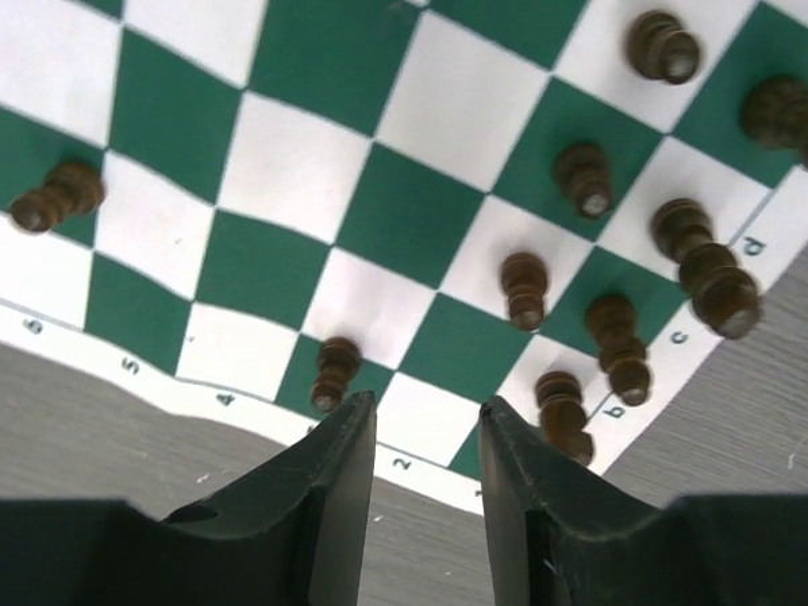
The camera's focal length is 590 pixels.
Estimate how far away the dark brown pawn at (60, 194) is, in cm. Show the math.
True span ≈ 2.8 cm
Edge pixels: (12, 219), (99, 176)
Apparent span = √((99 − 12)² + (219 − 176)²) = 97 px
Depth = focal length × true span ÷ apparent span = 590 × 2.8 ÷ 97 = 17.0 cm
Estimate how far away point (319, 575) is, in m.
0.08
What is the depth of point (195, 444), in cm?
24.3
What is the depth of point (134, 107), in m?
0.17
